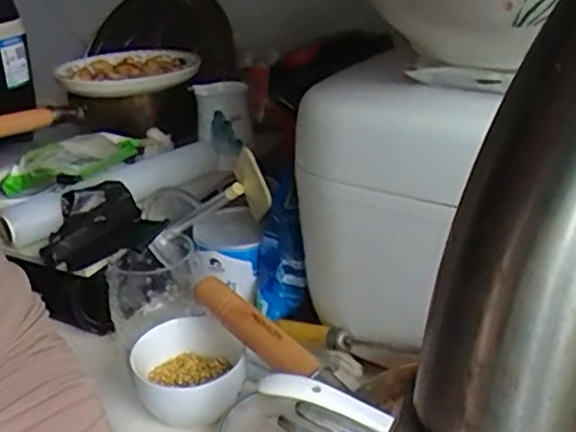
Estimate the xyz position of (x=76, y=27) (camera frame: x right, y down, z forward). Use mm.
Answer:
(-359, -320, 1107)

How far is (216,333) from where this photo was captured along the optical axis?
22.05 inches

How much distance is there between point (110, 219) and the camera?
66.0 centimetres

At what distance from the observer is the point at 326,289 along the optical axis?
547 millimetres

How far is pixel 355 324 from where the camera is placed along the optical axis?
528 millimetres

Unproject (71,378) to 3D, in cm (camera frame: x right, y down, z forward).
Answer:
(-11.8, 8.9, 35.6)

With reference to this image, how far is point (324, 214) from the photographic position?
0.504 m

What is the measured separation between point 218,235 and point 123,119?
284 millimetres

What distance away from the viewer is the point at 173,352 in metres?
0.562

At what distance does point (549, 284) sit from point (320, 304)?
1.559ft

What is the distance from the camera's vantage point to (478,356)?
10.1cm

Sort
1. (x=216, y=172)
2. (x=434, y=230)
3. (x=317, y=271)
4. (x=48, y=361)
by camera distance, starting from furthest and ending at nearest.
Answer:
(x=216, y=172)
(x=317, y=271)
(x=434, y=230)
(x=48, y=361)

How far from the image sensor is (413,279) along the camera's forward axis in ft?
1.523

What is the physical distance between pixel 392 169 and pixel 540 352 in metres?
0.361

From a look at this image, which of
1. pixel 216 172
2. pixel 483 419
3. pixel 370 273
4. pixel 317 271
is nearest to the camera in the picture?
pixel 483 419

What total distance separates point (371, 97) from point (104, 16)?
76.5cm

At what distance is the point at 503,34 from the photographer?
1.261 feet

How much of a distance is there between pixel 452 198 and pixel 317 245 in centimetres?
14.1

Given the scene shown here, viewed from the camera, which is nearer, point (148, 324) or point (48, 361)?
point (48, 361)

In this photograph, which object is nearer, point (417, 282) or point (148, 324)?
point (417, 282)

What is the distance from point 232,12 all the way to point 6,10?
1.033ft

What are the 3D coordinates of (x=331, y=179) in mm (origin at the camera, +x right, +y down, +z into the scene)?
(31, -26, 484)

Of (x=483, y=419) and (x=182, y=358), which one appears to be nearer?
(x=483, y=419)
